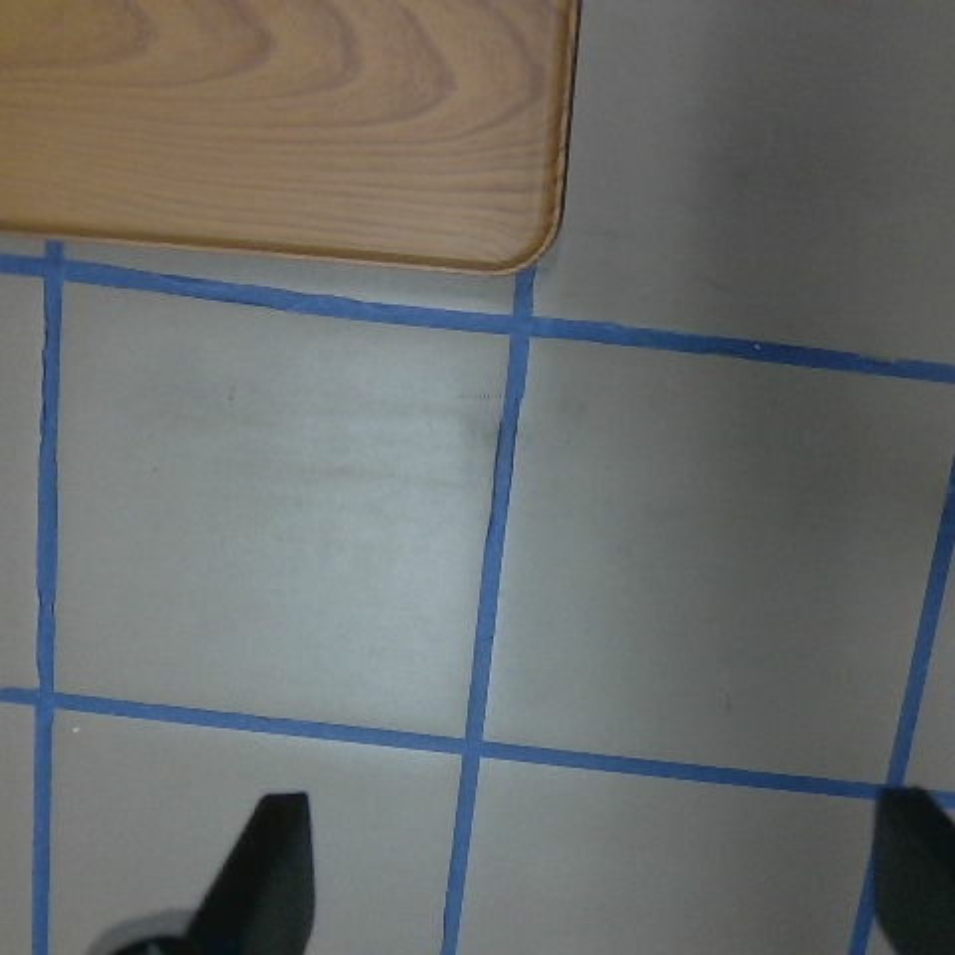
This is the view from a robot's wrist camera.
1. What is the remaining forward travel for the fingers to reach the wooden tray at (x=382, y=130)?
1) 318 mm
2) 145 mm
1) 318 mm
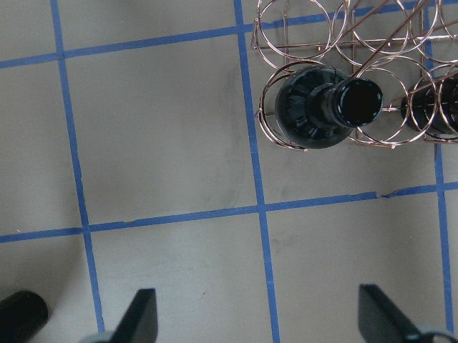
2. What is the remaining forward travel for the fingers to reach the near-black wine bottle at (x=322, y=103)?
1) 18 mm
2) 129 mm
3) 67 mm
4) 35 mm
3) 67 mm
